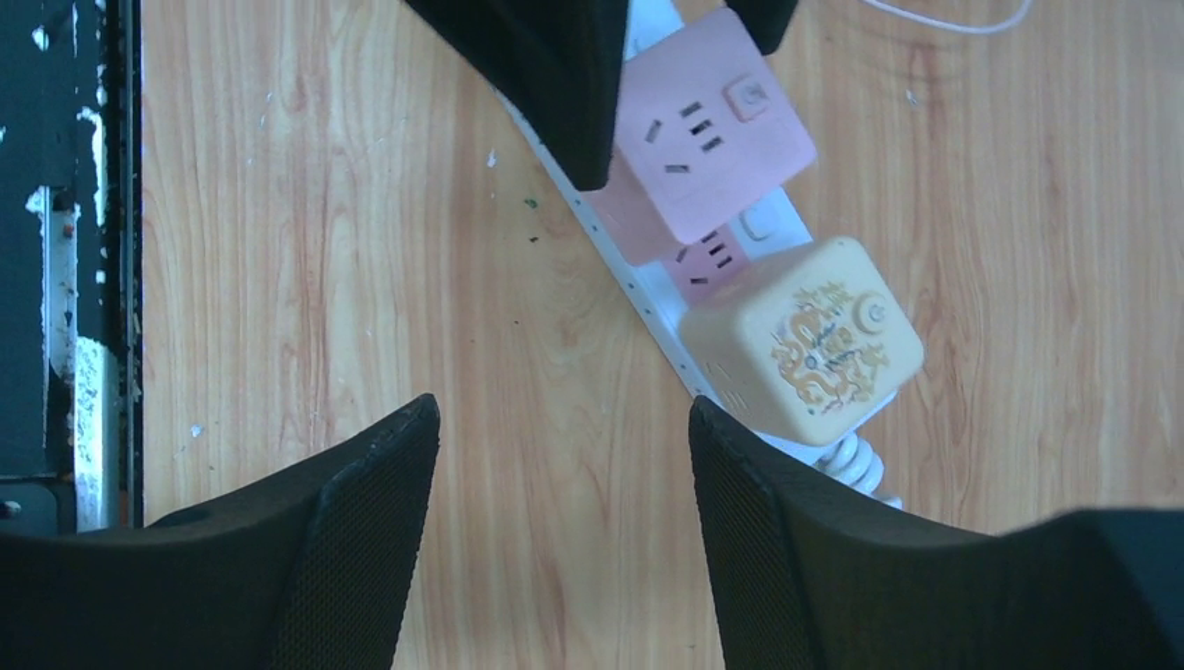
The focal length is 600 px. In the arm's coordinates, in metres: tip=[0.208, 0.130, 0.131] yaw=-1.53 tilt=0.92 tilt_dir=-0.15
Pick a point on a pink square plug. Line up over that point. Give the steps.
Pink square plug: pixel (712, 119)
Where the gripper would land: (507, 382)
Error right in the image ≈ 0.054 m
Error up in the image ≈ 0.088 m
Image right, in the arm's axes = (cos(yaw), sin(yaw)) = (cos(-1.53), sin(-1.53)) = (0.041, -0.999)
Image up, in the arm's axes = (-sin(yaw), cos(yaw)) = (0.999, 0.041)
Move = error right × image right + error up × image up = 0.054 × (0.041, -0.999) + 0.088 × (0.999, 0.041) = (0.090, -0.050) m
Goal = tip + move = (0.208, 0.130) + (0.090, -0.050) = (0.298, 0.080) m
Length of the move = √(0.090² + (-0.050)²) = 0.103 m
Lined up before the move (within 0.02 m)? 0.103 ≥ 0.02, so no
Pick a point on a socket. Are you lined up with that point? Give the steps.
Socket: pixel (654, 307)
Where the gripper would land: (507, 382)
Error right in the image ≈ 0.057 m
Error up in the image ≈ 0.032 m
Image right, in the arm's axes = (cos(yaw), sin(yaw)) = (cos(-1.53), sin(-1.53)) = (0.041, -0.999)
Image up, in the arm's axes = (-sin(yaw), cos(yaw)) = (0.999, 0.041)
Move = error right × image right + error up × image up = 0.057 × (0.041, -0.999) + 0.032 × (0.999, 0.041) = (0.034, -0.056) m
Goal = tip + move = (0.208, 0.130) + (0.034, -0.056) = (0.242, 0.074) m
Length of the move = √(0.034² + (-0.056)²) = 0.066 m
Lined up (within 0.02 m)? 0.066 ≥ 0.02, so no
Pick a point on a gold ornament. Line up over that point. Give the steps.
Gold ornament: pixel (803, 342)
Where the gripper would land: (507, 382)
Error right in the image ≈ 0.086 m
Error up in the image ≈ 0.018 m
Image right, in the arm's axes = (cos(yaw), sin(yaw)) = (cos(-1.53), sin(-1.53)) = (0.041, -0.999)
Image up, in the arm's axes = (-sin(yaw), cos(yaw)) = (0.999, 0.041)
Move = error right × image right + error up × image up = 0.086 × (0.041, -0.999) + 0.018 × (0.999, 0.041) = (0.022, -0.085) m
Goal = tip + move = (0.208, 0.130) + (0.022, -0.085) = (0.230, 0.045) m
Length of the move = √(0.022² + (-0.085)²) = 0.088 m
Lined up before the move (within 0.02 m)? 0.088 ≥ 0.02, so no
